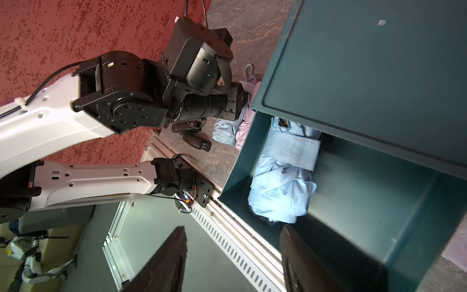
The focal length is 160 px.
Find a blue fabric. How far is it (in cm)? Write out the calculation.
Pixel: (282, 184)
Endpoints: (258, 163), (314, 182)
Size in the image = √((314 − 258)² + (182 − 163)²) = 59 px
Physical size ≈ 6.7 cm
Depth = focal length × physical size / size in the image = 160 × 6.7 / 59 = 18.2 cm
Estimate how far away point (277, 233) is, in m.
0.191
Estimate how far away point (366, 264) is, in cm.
17.6
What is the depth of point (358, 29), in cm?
15.3
